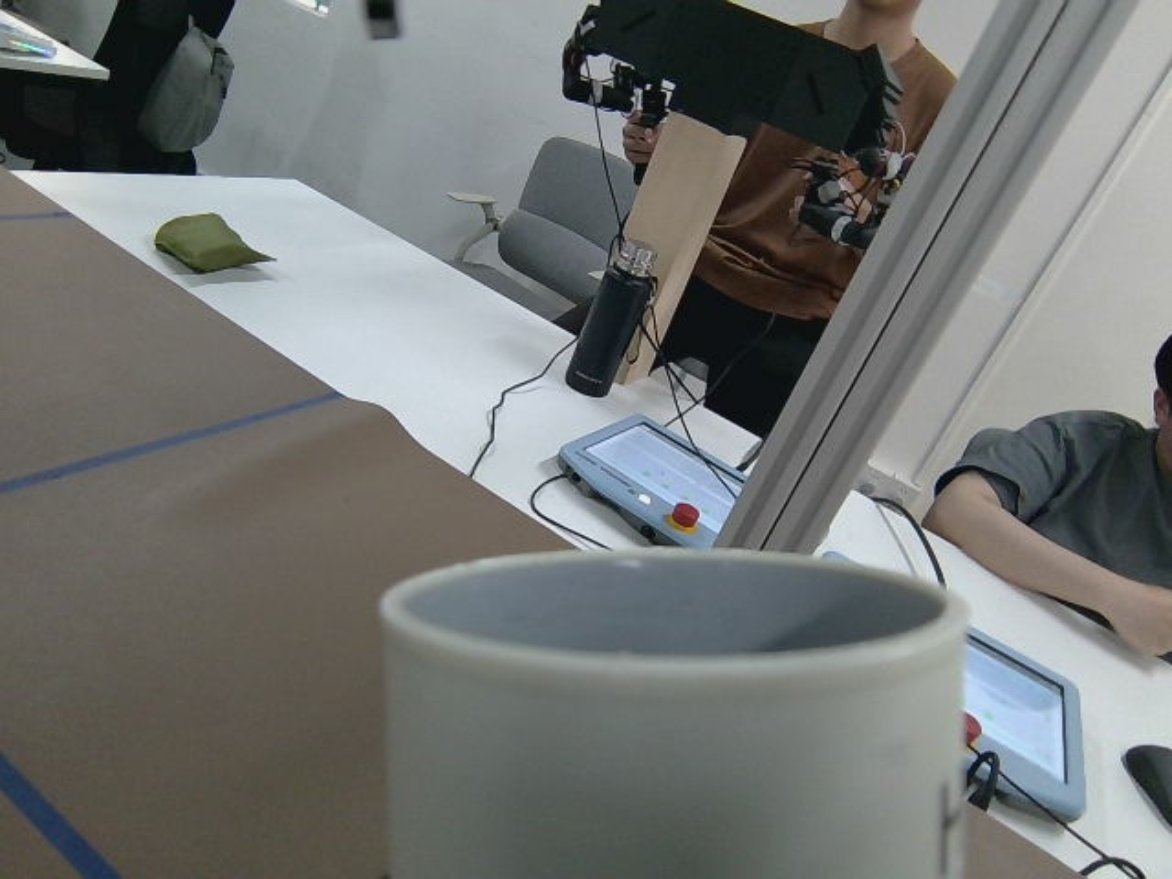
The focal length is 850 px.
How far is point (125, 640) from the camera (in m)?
0.460
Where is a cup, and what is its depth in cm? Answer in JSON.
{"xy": [641, 713], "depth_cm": 9.6}
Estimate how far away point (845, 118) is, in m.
1.080
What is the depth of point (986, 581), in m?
1.153
